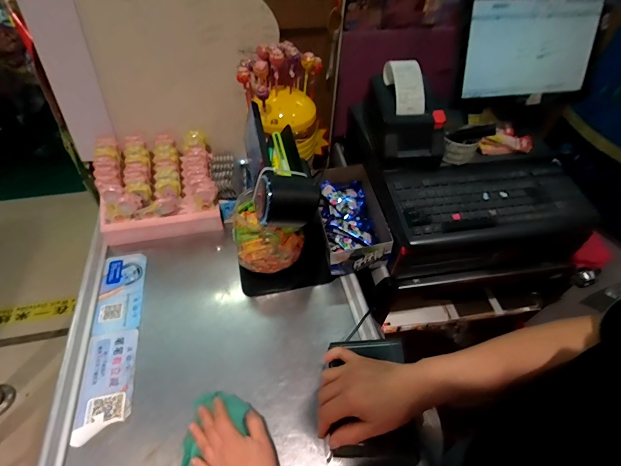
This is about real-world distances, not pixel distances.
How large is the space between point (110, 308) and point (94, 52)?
467 millimetres

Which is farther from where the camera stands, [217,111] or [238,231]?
[217,111]

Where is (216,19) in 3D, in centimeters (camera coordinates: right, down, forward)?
(-17.1, -38.8, 59.1)

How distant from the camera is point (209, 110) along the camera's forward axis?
2.275 ft

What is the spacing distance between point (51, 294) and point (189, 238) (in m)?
1.61

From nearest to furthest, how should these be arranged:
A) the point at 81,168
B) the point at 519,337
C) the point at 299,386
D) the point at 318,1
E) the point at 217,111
the point at 519,337
the point at 299,386
the point at 318,1
the point at 217,111
the point at 81,168

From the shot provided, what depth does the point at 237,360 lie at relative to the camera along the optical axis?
1.818ft

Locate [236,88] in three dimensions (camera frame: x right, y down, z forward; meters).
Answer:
(-0.149, -0.291, 0.655)

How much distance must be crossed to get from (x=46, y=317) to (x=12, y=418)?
386 mm

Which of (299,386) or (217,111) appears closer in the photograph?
(299,386)

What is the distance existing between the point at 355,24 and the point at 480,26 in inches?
12.06

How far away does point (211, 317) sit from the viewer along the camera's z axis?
0.59 m

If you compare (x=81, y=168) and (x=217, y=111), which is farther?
(x=81, y=168)

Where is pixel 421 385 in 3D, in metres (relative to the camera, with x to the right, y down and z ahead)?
(0.122, 0.168, 0.359)

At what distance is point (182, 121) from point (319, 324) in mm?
515

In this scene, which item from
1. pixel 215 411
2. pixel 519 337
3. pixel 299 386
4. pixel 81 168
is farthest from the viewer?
pixel 81 168

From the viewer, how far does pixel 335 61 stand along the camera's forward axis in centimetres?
72.3

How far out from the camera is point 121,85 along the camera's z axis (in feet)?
2.08

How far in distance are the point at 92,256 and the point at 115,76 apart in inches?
14.01

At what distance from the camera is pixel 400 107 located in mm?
626

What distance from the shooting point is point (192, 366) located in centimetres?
54.0

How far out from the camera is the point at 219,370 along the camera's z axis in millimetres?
542

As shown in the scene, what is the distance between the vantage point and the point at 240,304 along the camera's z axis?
2.014 feet
